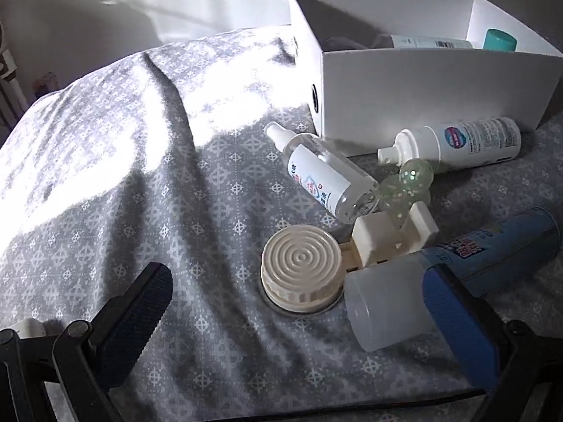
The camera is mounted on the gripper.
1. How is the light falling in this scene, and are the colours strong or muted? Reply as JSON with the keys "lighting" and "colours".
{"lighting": "uneven, with bright patches on the cloth at the upper left and shade elsewhere", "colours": "muted"}
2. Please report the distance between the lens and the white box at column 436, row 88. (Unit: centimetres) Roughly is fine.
about 23 centimetres
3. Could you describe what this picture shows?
A gripper's two padded fingers reach over a patterned grey cloth where bottles, a round cream object with concentric rings and other small items lie in front of an open white box.
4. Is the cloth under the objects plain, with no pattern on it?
No, it's patterned.
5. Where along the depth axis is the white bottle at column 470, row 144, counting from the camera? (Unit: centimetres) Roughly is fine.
about 25 centimetres
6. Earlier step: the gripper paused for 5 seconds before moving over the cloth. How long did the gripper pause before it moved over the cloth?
It paused for 5 seconds.
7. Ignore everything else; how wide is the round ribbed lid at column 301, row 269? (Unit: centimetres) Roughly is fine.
about 5 centimetres
